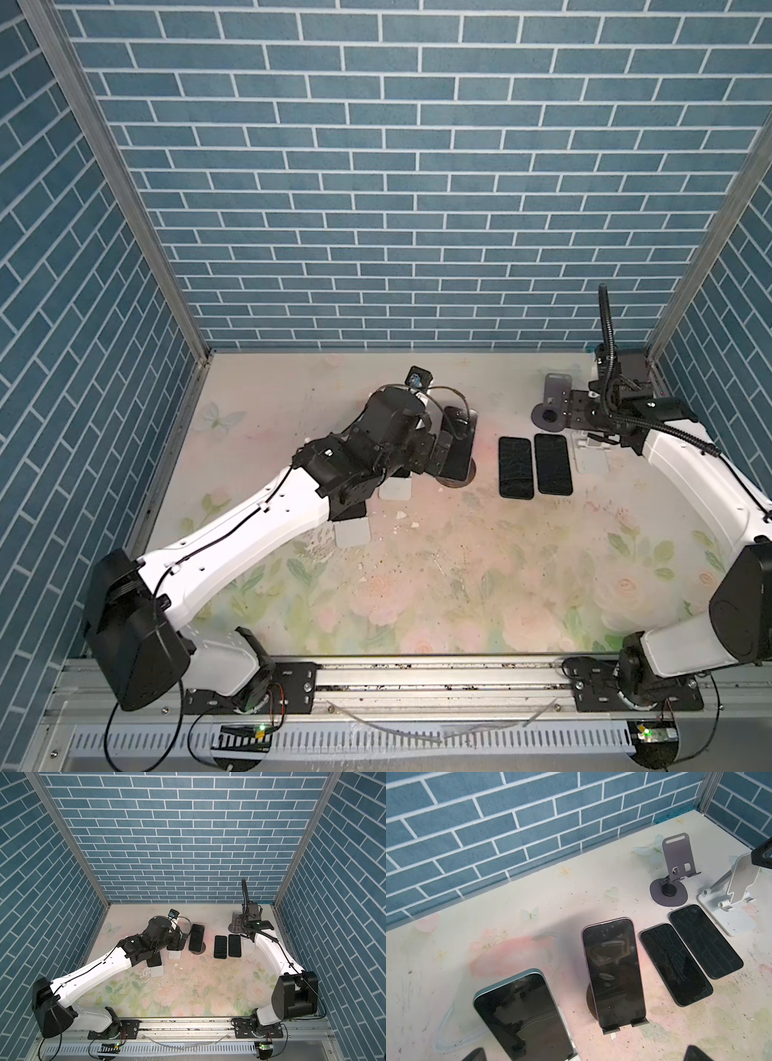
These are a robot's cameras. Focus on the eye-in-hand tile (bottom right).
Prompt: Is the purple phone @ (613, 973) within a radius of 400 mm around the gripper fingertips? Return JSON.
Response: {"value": true}

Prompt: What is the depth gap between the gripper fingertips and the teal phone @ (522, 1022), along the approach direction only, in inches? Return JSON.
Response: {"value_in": 3.5}

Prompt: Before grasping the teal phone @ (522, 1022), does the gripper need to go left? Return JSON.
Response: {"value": true}

